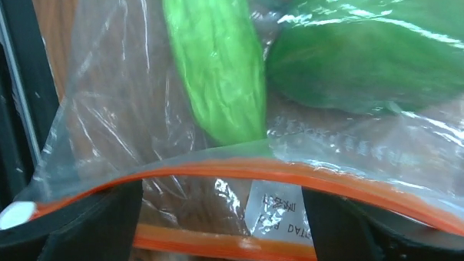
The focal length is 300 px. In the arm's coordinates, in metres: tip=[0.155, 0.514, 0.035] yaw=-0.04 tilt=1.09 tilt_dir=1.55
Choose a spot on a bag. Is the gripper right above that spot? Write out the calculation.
Bag: at (230, 75)
Where the gripper would land: (223, 182)
Offset right in the picture ≈ 0.005 m
Offset up in the picture ≈ 0.047 m
Picture right, in the arm's axes = (cos(yaw), sin(yaw)) = (cos(-0.04), sin(-0.04)) = (0.999, -0.040)
Picture up, in the arm's axes = (-sin(yaw), cos(yaw)) = (0.040, 0.999)
Move = offset right * picture right + offset up * picture up = 0.005 * (0.999, -0.040) + 0.047 * (0.040, 0.999) = (0.007, 0.047) m
Target = tip + move = (0.155, 0.514) + (0.007, 0.047) = (0.162, 0.561) m
Distance to move = sqrt(0.007^2 + 0.047^2) = 0.048 m
Lined up (within 0.02 m)? 0.048 >= 0.02, so no
